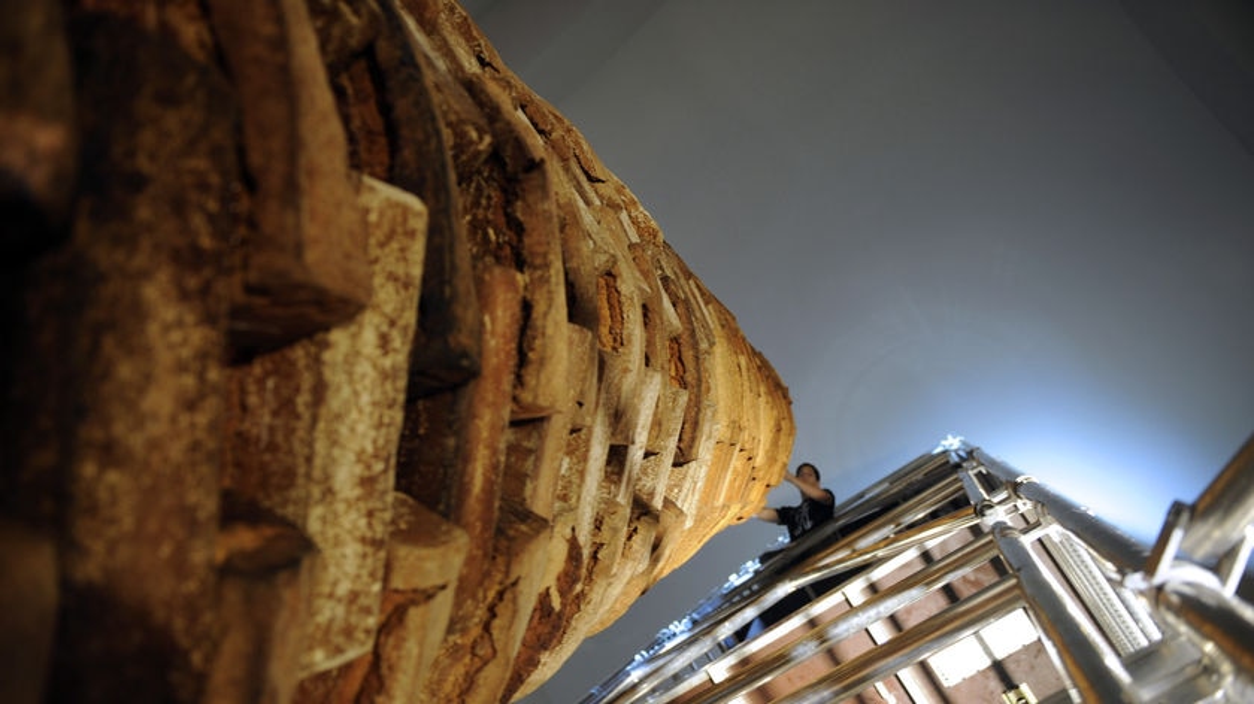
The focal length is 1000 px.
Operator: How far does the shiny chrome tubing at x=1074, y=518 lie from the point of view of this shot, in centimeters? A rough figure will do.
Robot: Depth: 497 centimeters.
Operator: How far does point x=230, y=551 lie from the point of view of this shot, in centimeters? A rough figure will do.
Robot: Depth: 235 centimeters.
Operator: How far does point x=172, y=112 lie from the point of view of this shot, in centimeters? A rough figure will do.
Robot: Depth: 221 centimeters.
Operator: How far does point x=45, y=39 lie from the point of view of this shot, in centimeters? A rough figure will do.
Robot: Depth: 198 centimeters.
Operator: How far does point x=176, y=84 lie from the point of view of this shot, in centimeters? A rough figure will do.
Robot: Depth: 223 centimeters.
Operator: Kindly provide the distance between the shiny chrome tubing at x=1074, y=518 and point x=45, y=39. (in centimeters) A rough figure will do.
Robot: Looks like 474 centimeters.
